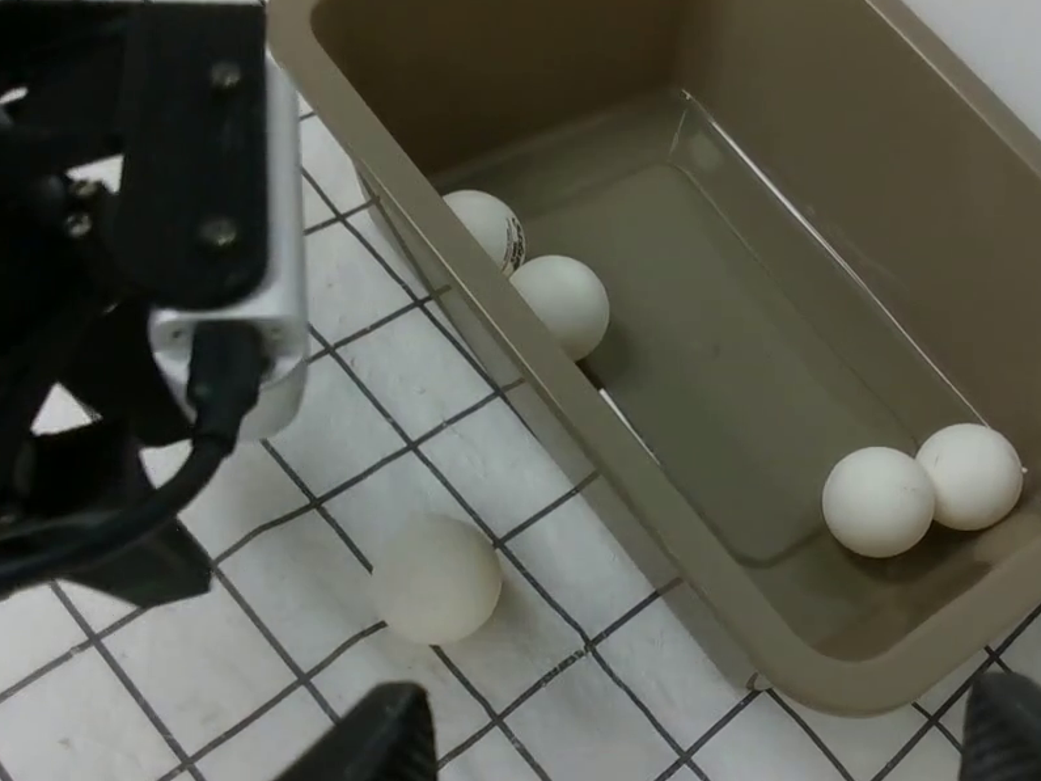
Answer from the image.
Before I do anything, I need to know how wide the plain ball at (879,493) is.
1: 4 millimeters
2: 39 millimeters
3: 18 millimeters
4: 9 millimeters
2
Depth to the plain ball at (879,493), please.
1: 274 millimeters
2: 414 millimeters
2
